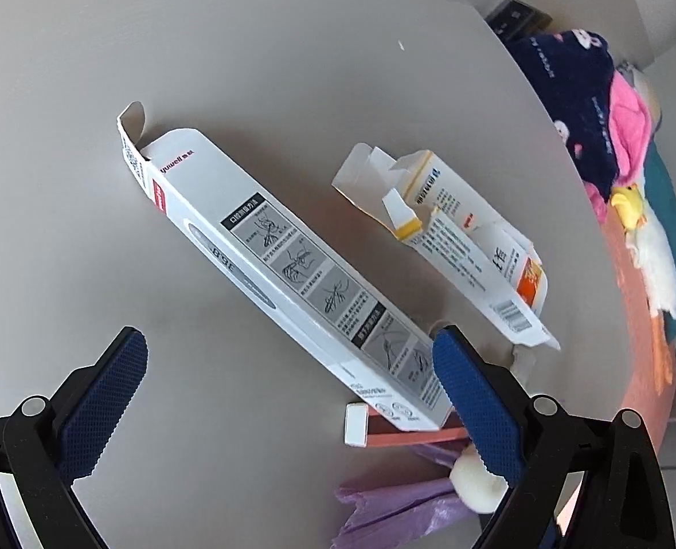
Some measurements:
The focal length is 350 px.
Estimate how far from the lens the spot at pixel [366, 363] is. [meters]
0.113 meters
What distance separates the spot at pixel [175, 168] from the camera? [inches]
4.2 inches
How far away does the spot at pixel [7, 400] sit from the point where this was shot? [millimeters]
88 millimeters
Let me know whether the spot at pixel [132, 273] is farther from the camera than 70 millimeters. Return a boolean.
true
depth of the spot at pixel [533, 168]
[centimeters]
26.5 centimeters
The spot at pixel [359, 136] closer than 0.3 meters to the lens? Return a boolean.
true
